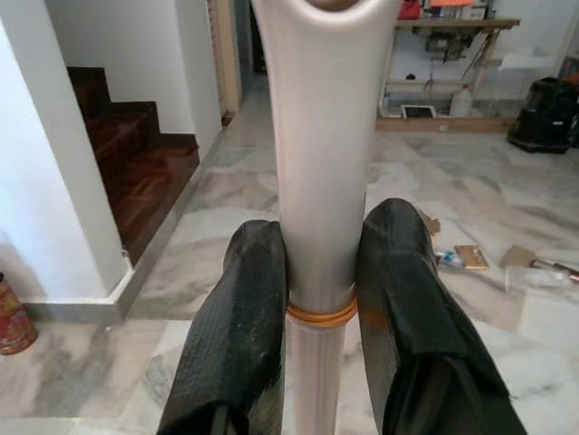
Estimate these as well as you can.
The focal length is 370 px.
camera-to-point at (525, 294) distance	1.22 meters
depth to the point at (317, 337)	0.11 meters
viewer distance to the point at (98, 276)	1.04 meters
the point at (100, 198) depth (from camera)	1.02 meters
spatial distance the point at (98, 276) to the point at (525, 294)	1.34 meters
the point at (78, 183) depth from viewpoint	0.92 meters
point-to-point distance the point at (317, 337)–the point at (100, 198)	1.07 meters
